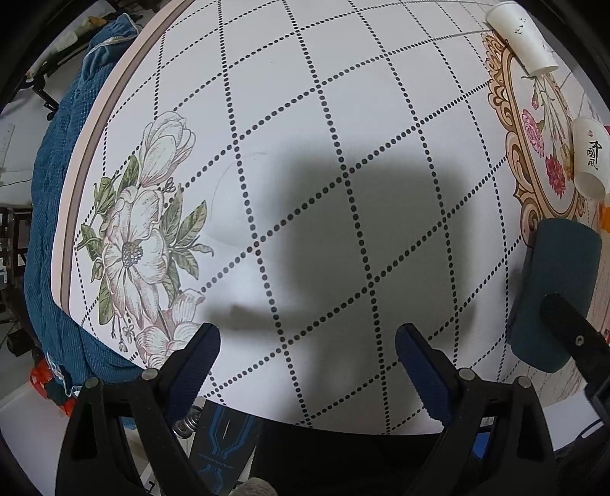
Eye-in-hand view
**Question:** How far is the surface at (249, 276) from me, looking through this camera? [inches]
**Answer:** The surface at (249, 276) sits about 5.9in away.

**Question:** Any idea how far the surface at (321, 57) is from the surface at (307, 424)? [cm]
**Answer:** Just about 30.6cm.

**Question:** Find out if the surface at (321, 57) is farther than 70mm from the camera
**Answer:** Yep.

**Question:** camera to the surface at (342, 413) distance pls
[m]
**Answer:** Its depth is about 0.169m.

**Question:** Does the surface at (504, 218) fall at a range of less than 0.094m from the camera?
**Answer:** Nope.

